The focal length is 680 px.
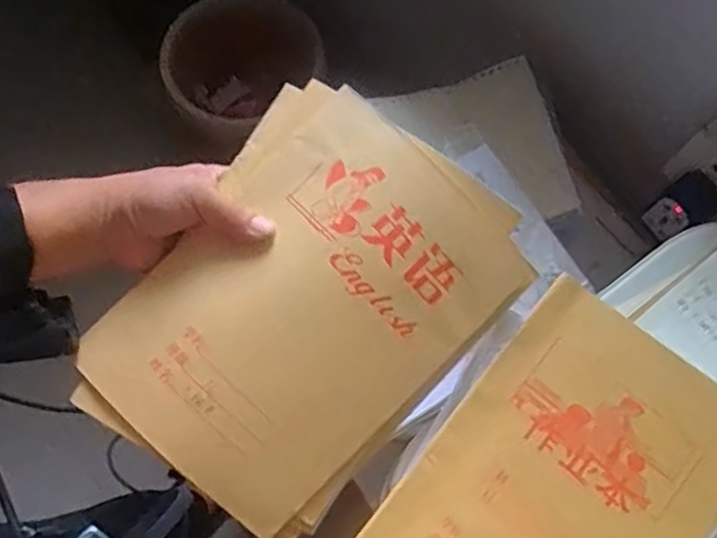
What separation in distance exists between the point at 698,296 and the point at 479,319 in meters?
0.183

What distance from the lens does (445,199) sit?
44.5 centimetres

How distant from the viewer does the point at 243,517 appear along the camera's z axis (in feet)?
1.444

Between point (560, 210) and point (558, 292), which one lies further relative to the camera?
point (560, 210)

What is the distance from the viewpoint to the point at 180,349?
430mm

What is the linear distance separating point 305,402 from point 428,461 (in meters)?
0.089

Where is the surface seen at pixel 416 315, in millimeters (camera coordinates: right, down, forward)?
(39, 31, 445)

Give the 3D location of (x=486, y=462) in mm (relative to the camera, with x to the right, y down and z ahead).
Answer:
(84, 127, 441)

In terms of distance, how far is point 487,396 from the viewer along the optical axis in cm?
45.3

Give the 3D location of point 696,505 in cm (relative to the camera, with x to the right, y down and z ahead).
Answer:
(22.0, 15.5, 43.6)

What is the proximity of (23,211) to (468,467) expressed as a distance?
313 millimetres

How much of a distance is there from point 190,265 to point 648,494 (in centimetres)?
33.6

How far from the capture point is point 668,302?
50.4cm

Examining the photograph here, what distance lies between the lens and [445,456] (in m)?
0.439

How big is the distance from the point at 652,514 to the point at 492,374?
0.445ft

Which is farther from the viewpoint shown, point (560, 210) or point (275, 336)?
point (560, 210)

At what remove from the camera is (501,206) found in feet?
1.513

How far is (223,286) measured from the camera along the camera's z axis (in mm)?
438

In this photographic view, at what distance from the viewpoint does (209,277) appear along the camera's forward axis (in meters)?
0.440

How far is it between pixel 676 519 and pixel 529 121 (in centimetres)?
40.9
